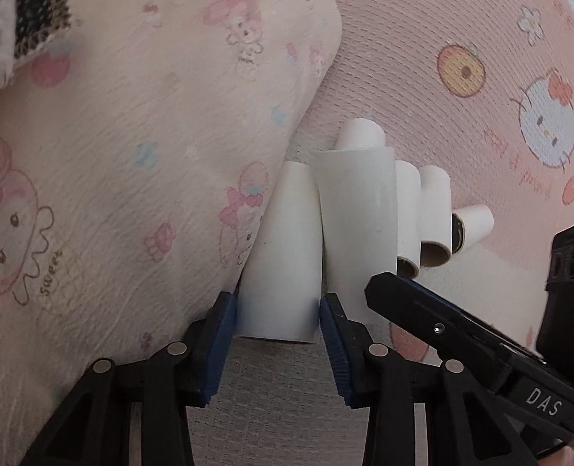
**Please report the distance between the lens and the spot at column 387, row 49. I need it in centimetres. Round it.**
Looks like 19 centimetres.

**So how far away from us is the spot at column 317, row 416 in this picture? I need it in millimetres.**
I'd say 130 millimetres.

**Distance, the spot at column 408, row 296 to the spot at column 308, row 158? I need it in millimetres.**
130 millimetres or so.

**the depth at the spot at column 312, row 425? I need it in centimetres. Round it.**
It's roughly 13 centimetres from the lens.

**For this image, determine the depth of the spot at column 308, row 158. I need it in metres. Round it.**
That's 0.20 metres.

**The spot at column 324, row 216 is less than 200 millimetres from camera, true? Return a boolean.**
True

